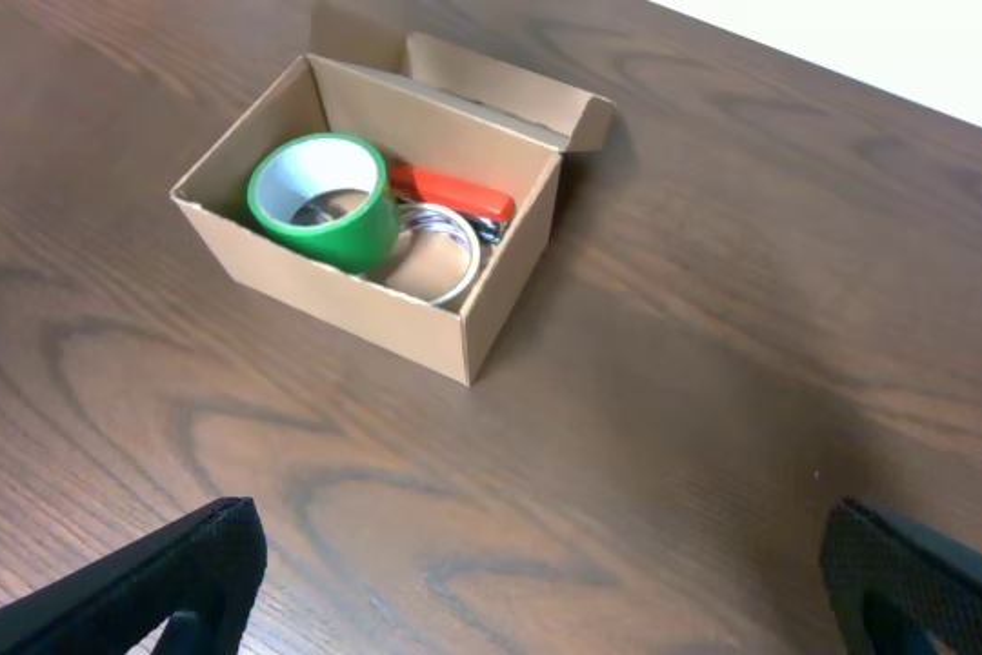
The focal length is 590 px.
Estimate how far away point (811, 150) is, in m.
0.526
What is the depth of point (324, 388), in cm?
39.1
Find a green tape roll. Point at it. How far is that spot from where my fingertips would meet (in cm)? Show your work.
Where the fingertips would meet: at (537, 541), depth ≈ 9.5 cm
Green tape roll: at (328, 162), depth ≈ 39.9 cm
Ahead = object depth - fingertip depth = 39.9 - 9.5 = 30.4 cm
Right of the fingertips ≈ -14.2 cm
Down from the fingertips ≈ -14.5 cm
Distance = √(ahead² + right² + down²) = √(30.4² + (-14.2)² + (-14.5)²) = 36.6 cm
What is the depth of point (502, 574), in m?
0.347
